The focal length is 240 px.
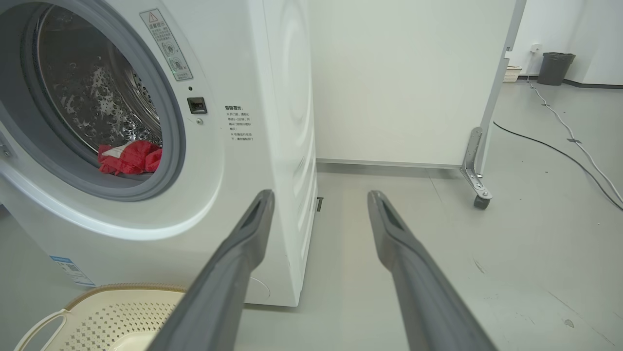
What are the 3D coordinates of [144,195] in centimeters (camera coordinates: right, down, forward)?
(-27.2, 3.3, 38.6)

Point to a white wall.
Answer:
(600, 38)

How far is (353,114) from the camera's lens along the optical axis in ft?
2.729

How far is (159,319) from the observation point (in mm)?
463

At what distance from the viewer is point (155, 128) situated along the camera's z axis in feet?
1.994

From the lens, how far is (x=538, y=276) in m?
0.551

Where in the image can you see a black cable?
[560,151]

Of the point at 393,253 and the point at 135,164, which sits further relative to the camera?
the point at 135,164

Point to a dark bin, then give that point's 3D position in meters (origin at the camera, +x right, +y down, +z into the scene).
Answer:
(554, 68), at (2.315, -1.009, 2.126)

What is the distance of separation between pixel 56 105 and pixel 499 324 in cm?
95.9

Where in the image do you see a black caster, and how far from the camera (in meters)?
[481, 202], 0.759 meters

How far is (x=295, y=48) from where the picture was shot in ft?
1.404

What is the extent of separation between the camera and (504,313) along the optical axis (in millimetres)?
487

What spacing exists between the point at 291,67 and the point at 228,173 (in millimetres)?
211

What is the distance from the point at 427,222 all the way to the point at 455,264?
0.520ft

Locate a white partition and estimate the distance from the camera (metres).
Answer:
(403, 83), 0.752 metres

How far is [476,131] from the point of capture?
0.801 metres

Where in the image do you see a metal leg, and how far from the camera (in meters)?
(471, 156), 0.850 meters

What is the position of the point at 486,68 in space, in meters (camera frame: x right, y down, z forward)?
(0.528, -0.319, 0.695)

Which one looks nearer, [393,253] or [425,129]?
[393,253]

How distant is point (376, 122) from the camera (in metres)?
0.837

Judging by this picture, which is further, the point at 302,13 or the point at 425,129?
the point at 425,129

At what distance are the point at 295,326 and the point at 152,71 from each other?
1.675 feet
